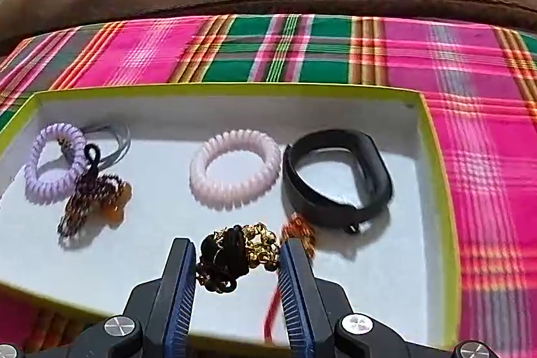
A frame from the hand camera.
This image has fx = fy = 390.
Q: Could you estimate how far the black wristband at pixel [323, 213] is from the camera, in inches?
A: 7 inches
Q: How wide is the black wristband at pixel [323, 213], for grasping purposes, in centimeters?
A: 5 centimeters
